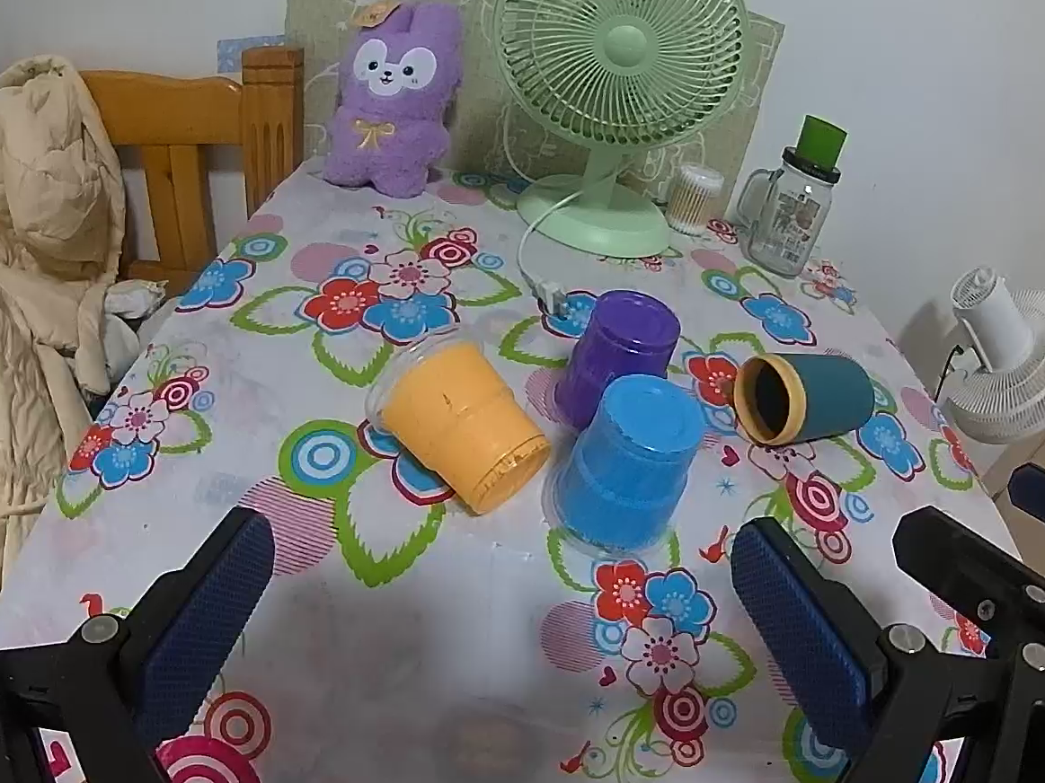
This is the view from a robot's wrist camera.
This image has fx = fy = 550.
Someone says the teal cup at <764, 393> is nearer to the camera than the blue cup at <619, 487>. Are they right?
no
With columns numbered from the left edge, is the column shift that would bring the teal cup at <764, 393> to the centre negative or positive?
negative
